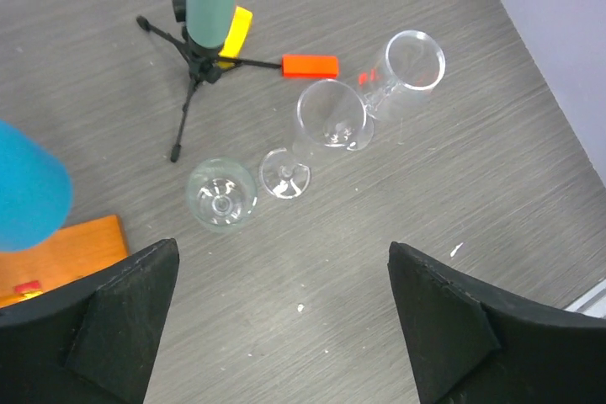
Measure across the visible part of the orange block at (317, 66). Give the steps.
Actual size ≈ 7.9 cm
Endpoints: (282, 66), (338, 66)
Apparent size = 338 - 282 = 56 px
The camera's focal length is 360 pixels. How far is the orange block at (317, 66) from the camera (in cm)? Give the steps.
Distance = focal length · actual size / apparent size = 360 · 7.9 / 56 = 50.8 cm
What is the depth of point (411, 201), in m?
0.50
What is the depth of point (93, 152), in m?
0.44
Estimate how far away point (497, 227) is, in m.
0.52
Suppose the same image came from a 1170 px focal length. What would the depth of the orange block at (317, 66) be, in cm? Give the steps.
Distance = focal length · actual size / apparent size = 1170 · 7.9 / 56 = 165.1 cm
